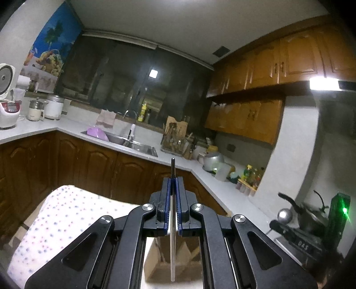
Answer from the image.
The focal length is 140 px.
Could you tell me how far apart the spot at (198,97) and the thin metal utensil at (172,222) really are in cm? approx. 204.4 cm
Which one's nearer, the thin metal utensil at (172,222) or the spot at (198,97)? the thin metal utensil at (172,222)
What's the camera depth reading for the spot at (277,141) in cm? approx. 79.0 cm
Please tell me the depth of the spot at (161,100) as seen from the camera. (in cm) approx. 184.7 cm
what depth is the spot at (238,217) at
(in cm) approx. 6.3 cm
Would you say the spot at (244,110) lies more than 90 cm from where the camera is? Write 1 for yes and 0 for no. 1
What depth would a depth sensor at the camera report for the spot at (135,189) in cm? approx. 126.5 cm
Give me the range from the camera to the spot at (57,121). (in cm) approx. 115.2 cm
